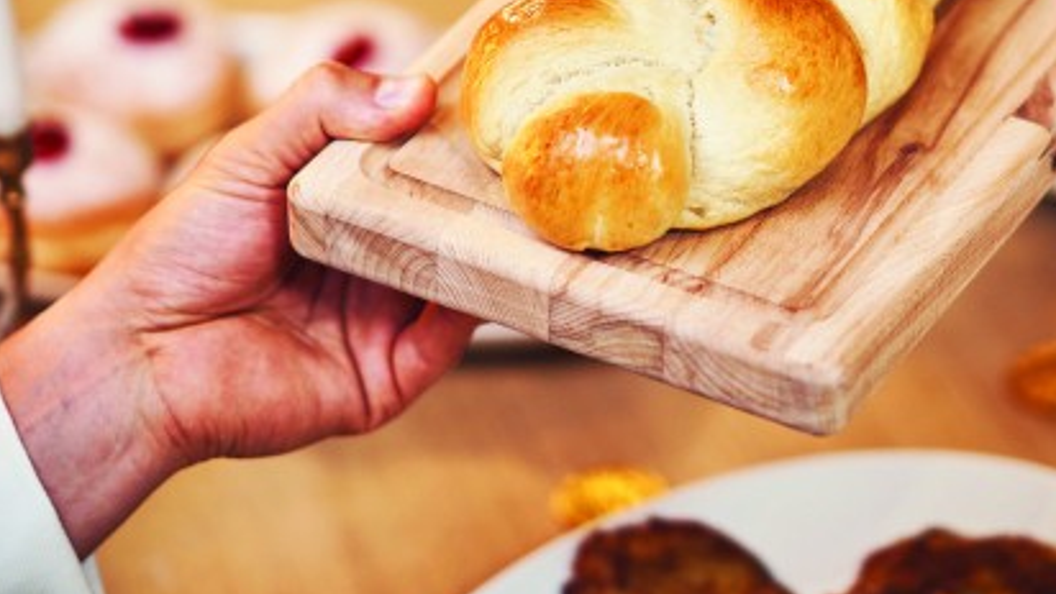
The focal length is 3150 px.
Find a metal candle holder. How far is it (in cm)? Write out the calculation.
Position in the image: (16, 216)
Opposite edges: (8, 134), (16, 329)
Size in pixels = √((16 - 8)² + (329 - 134)²) = 195 px
Physical size ≈ 7.0 cm
Depth = focal length × physical size / size in pixels = 3150 × 7.0 / 195 = 113.1 cm
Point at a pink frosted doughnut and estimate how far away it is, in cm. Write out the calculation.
Position in the image: (142, 60)
Opposite edges: (39, 32), (237, 88)
Size in pixels = √((237 - 39)² + (88 - 32)²) = 206 px
Physical size ≈ 8.4 cm
Depth = focal length × physical size / size in pixels = 3150 × 8.4 / 206 = 128.4 cm
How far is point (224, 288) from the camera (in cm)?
106.5
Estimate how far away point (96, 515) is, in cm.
105.3
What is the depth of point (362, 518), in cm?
113.6
